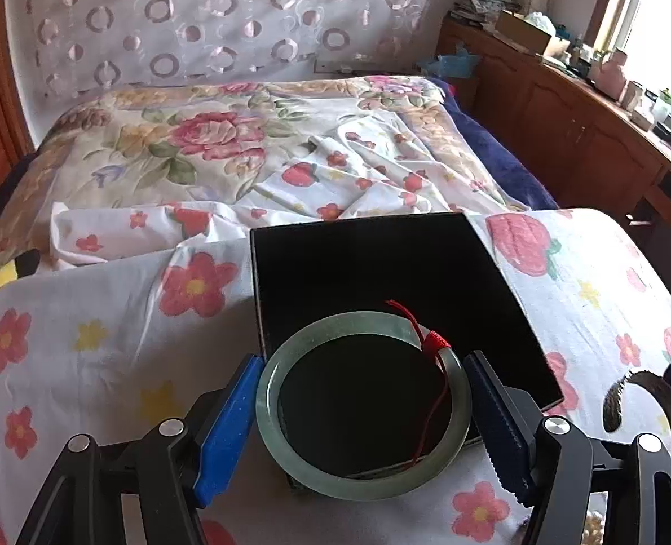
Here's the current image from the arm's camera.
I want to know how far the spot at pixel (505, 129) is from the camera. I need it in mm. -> That's 1459 mm.
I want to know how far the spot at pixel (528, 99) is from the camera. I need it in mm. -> That's 1274 mm.
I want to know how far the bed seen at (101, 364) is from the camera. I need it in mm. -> That's 175 mm.
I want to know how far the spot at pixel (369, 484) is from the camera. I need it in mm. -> That's 86 mm.
